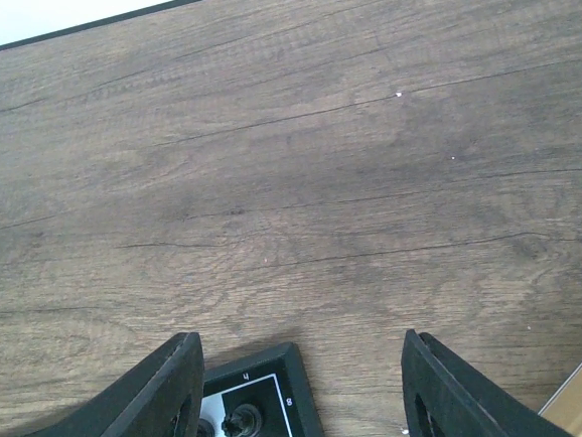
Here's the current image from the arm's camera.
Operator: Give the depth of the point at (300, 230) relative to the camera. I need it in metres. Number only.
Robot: 0.270
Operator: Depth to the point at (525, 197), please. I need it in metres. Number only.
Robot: 0.245
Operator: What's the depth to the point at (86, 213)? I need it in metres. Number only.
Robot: 0.315
